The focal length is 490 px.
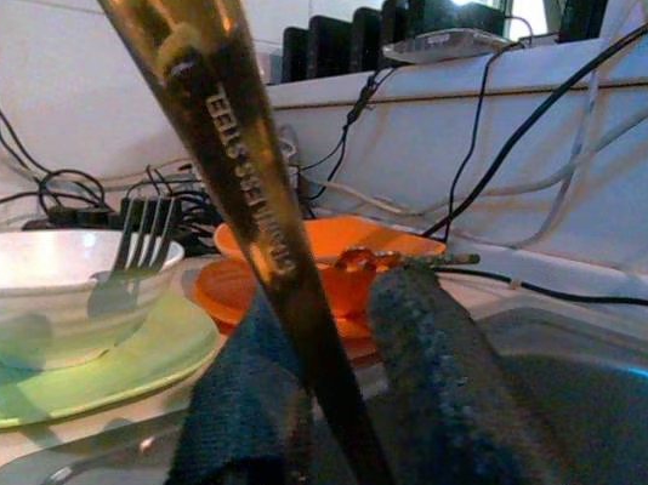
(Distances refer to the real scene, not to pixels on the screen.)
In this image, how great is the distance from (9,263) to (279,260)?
0.342 m

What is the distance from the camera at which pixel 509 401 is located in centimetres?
6.1

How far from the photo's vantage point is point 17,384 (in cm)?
26.2

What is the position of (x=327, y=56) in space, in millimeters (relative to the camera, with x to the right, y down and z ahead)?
(4, -298, 783)

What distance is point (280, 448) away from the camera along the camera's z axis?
6.0cm

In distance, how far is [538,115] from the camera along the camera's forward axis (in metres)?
0.399

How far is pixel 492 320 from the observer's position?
1.316ft

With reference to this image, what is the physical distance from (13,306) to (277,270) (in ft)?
0.753

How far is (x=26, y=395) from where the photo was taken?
0.820ft

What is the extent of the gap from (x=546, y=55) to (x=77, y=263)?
0.431 meters

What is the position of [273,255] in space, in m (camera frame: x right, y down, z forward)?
(-0.007, 0.002, 0.067)

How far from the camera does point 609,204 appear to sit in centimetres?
42.2

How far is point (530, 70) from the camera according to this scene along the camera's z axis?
1.490 feet

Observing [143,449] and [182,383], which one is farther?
[182,383]

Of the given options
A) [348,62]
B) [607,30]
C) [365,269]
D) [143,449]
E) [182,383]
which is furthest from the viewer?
[348,62]

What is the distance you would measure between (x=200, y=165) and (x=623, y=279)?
450 millimetres

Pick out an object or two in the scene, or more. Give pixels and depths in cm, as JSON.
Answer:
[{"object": "metal utensil handle", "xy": [233, 192], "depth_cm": 6.3}]
